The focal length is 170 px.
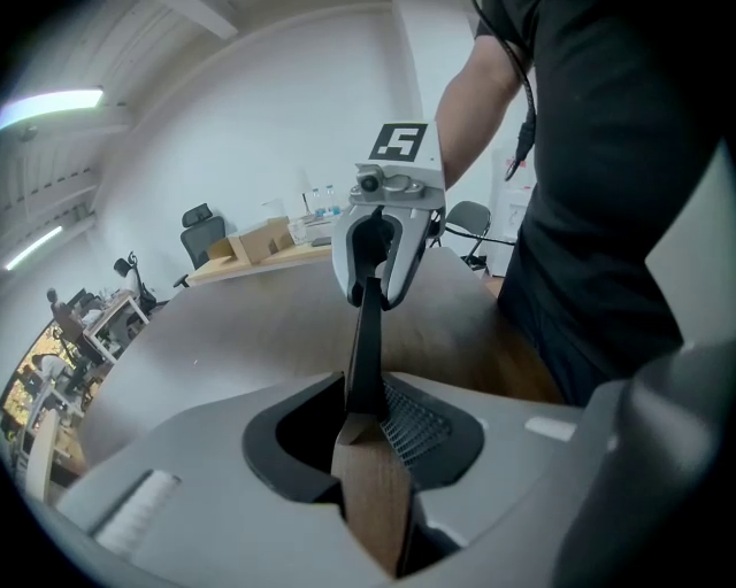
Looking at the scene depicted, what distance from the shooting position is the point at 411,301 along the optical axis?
1.110ft

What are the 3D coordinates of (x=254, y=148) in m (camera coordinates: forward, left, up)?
(1.154, 1.032, 1.332)

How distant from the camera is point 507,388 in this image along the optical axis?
6.65 inches

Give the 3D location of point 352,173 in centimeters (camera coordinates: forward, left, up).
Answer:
(137.8, 12.6, 106.9)

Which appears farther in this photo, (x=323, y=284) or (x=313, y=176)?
(x=313, y=176)

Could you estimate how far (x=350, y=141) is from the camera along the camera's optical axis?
3.969 ft

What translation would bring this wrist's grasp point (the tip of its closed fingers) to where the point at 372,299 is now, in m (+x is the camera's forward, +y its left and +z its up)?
(0.026, 0.004, 0.048)

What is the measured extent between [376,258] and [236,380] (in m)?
0.287

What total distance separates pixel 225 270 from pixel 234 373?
2.334ft

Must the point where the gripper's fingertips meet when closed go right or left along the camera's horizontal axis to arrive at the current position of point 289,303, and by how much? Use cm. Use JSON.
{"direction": "left", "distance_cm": 18.9}

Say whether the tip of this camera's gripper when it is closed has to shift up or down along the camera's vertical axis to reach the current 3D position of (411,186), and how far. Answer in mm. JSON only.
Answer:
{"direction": "up", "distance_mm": 157}

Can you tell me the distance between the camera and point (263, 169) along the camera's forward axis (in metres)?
1.283

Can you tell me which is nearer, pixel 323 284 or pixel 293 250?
pixel 323 284

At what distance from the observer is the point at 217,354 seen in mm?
270

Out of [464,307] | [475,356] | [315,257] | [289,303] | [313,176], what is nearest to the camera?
[475,356]

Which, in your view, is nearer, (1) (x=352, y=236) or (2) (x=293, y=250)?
(1) (x=352, y=236)

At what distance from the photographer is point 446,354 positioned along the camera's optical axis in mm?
230

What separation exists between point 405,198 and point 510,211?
1.534 metres

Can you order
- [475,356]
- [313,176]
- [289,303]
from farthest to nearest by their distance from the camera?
[313,176], [289,303], [475,356]

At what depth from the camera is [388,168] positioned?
147 millimetres

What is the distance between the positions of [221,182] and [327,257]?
1.775m

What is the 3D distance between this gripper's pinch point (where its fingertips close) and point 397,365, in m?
0.135

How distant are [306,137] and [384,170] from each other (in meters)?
1.679

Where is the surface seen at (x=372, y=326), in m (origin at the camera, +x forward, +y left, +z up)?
(0.120, -0.004, -0.024)

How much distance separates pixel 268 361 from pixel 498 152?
6.364ft

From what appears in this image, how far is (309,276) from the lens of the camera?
1.584ft

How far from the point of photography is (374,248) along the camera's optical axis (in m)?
0.200
